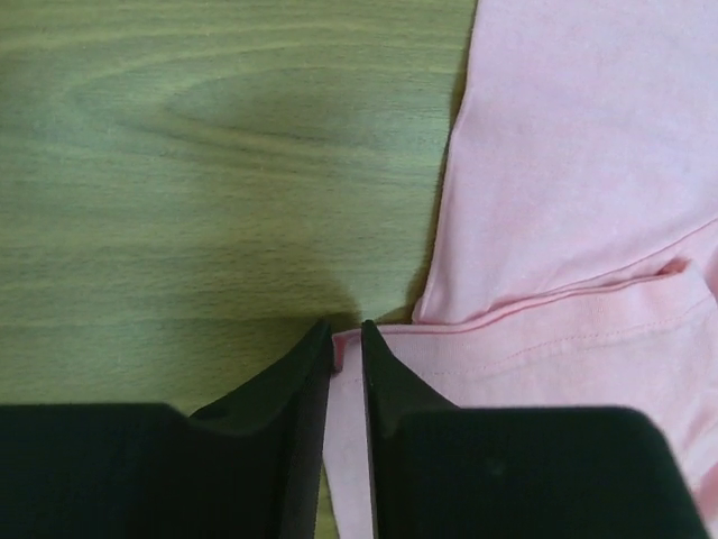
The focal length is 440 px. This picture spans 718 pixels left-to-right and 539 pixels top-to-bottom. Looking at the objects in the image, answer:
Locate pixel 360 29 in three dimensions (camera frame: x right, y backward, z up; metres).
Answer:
(-0.001, -0.132, 0.074)

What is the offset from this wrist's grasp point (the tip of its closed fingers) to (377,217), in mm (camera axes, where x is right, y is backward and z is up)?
(11, 2, 36)

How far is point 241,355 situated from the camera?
0.486 ft

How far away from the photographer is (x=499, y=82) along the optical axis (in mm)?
145

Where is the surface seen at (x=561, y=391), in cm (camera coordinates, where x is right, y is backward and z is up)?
(8.4, -18.3, -4.8)

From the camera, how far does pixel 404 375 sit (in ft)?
0.312

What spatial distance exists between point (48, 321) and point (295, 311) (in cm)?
7.4

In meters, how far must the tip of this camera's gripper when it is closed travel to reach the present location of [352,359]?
0.016

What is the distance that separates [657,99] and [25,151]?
0.208 metres

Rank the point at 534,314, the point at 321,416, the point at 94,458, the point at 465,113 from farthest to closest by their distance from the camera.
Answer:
the point at 534,314 → the point at 465,113 → the point at 321,416 → the point at 94,458

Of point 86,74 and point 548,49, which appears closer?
point 86,74

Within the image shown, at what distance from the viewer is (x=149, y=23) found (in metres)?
0.118

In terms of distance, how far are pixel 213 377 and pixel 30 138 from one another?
0.287 feet

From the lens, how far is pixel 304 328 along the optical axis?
5.96 inches

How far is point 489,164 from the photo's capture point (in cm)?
15.0

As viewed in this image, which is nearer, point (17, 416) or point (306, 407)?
point (17, 416)

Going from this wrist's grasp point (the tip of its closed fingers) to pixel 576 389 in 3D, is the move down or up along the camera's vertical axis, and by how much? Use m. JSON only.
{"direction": "down", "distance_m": 0.032}

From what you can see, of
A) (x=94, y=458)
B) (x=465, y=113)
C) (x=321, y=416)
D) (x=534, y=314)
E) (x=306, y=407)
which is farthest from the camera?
(x=534, y=314)

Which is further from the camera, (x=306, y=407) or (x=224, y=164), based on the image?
(x=224, y=164)

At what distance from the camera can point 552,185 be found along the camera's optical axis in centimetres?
15.7

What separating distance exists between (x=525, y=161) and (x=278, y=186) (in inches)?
3.38

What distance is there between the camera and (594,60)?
15.1 centimetres

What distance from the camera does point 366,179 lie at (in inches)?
5.65

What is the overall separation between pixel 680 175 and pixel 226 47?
0.559 ft

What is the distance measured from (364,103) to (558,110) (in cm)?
6.9

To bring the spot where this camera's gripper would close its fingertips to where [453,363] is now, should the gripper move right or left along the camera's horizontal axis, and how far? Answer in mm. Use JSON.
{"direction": "right", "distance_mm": 40}

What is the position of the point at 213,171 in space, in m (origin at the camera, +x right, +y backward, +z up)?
(-0.045, -0.132, 0.031)
